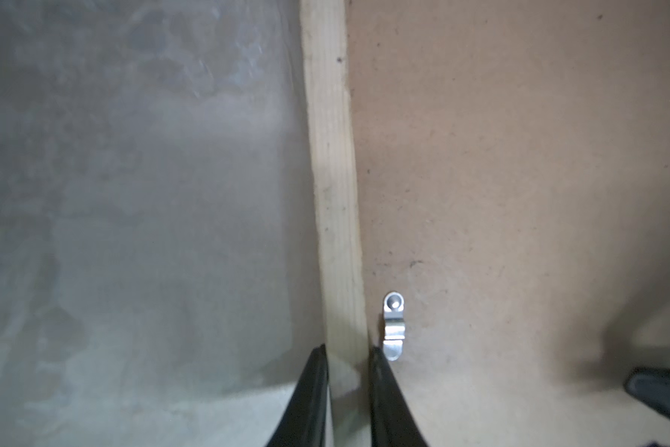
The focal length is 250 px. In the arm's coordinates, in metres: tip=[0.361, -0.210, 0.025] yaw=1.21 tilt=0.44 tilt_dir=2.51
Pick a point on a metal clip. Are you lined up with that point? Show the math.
Metal clip: at (394, 326)
Spot straight below the gripper: (346, 364)
Gap right in the picture ≈ 0.022 m
Gap up in the picture ≈ 0.008 m
Picture right, in the arm's axes = (cos(yaw), sin(yaw)) = (cos(1.21), sin(1.21)) = (0.353, 0.936)
Picture up, in the arm's axes = (-sin(yaw), cos(yaw)) = (-0.936, 0.353)
Move = gap right * picture right + gap up * picture up = 0.022 * (0.353, 0.936) + 0.008 * (-0.936, 0.353) = (0.000, 0.023) m
Goal = tip + move = (0.361, -0.210) + (0.000, 0.023) = (0.361, -0.187) m
Length of the move = sqrt(0.000^2 + 0.023^2) = 0.023 m
Lined up (within 0.02 m)? 0.023 >= 0.02, so no
